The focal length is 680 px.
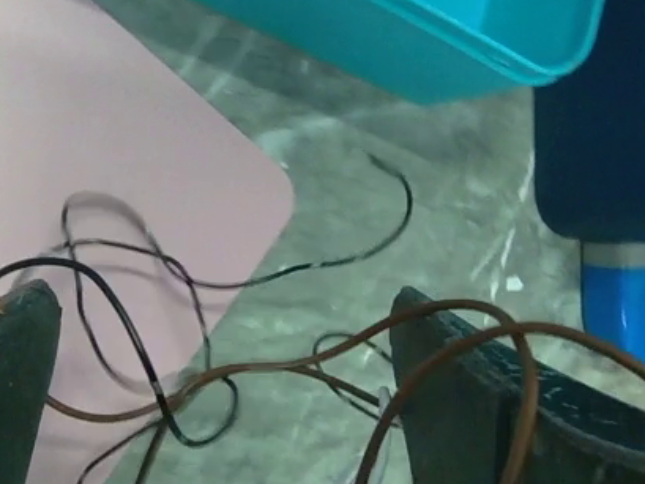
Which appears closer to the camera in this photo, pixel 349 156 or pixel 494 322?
pixel 349 156

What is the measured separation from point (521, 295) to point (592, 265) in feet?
0.118

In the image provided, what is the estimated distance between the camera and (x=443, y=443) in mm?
111

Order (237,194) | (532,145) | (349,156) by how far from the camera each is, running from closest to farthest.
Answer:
(237,194) < (349,156) < (532,145)

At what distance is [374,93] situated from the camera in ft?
0.820

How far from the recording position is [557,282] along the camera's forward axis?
30.0 cm

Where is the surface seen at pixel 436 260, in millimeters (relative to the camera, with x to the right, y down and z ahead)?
(42, 7, 267)

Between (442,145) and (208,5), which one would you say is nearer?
(208,5)

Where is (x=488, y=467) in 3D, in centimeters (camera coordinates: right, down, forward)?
(2.1, 2.9, 9.2)

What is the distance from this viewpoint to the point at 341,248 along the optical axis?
0.806ft

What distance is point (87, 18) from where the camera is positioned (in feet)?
0.644

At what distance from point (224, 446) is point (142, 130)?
0.351 ft

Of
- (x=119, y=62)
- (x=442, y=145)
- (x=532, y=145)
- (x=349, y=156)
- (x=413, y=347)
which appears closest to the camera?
(x=413, y=347)

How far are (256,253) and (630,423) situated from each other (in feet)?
0.517

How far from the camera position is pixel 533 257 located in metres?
0.293

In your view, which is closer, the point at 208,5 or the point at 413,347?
the point at 413,347

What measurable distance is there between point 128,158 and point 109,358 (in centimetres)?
6.2

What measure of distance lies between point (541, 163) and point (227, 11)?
0.145m

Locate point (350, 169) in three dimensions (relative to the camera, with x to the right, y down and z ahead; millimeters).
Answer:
(9, -26, 246)

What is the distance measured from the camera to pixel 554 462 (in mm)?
73

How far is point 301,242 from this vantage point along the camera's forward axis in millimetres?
237

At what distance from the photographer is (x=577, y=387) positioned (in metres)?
0.095

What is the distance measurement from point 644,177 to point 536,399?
18.6cm
